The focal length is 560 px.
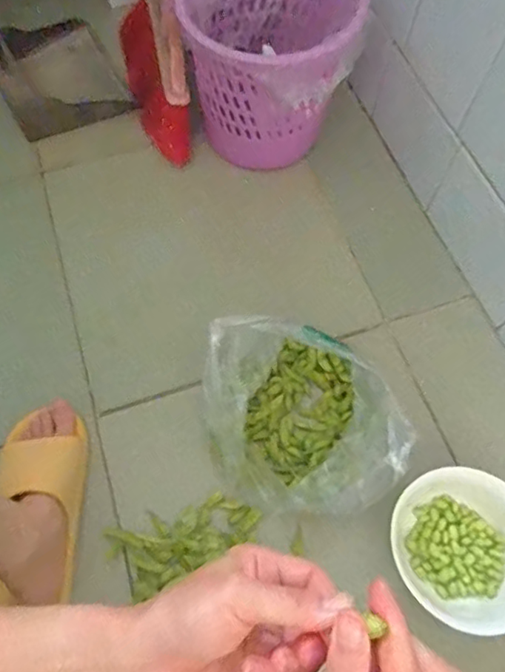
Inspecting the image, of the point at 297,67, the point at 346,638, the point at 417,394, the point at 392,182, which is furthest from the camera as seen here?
the point at 392,182

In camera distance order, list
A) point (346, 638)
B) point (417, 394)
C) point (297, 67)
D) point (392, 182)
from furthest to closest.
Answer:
point (392, 182) > point (417, 394) > point (297, 67) > point (346, 638)

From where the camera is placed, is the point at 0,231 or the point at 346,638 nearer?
the point at 346,638

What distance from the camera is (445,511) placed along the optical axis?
64.5cm

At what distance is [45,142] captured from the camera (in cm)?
85.2

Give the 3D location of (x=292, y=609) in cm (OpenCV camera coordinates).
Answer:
(1.9, 13.1, 28.0)

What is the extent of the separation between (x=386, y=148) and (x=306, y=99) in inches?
7.36

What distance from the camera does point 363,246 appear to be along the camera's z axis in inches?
31.48

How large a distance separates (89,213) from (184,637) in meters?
0.688

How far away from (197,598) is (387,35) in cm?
76.5

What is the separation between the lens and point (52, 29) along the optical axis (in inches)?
36.40

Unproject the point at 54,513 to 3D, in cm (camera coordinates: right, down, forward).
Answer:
(-21.0, 18.7, 59.5)

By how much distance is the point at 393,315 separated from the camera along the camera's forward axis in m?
0.764

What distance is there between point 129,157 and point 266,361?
416 mm

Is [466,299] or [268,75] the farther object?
[466,299]

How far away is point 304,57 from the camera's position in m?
0.630

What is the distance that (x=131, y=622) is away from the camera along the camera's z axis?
0.289 m

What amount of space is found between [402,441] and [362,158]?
46.4 cm

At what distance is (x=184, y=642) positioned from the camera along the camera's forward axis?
0.911 feet

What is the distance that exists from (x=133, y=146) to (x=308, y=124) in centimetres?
28.4

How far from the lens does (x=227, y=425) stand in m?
0.659

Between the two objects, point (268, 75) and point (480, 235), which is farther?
point (480, 235)

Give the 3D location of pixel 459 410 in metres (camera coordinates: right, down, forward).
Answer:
(0.254, 0.090, 0.710)
